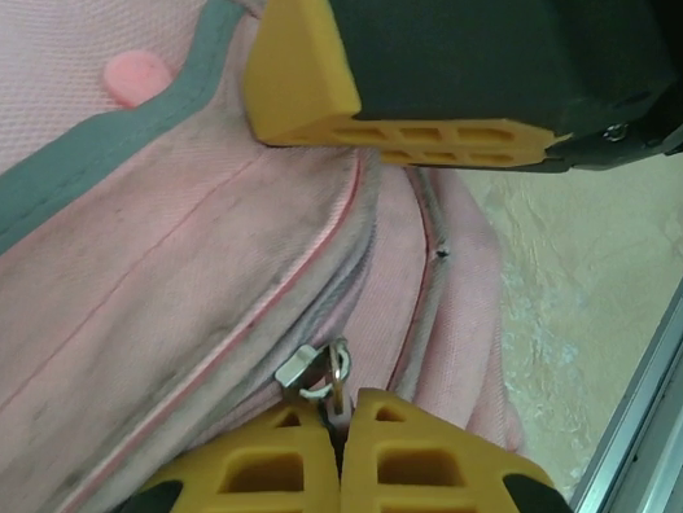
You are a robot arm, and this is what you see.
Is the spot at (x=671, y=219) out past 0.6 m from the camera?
No.
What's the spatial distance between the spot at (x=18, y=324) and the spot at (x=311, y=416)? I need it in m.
About 0.05 m.
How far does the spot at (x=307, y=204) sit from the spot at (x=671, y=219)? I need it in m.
About 0.29 m.
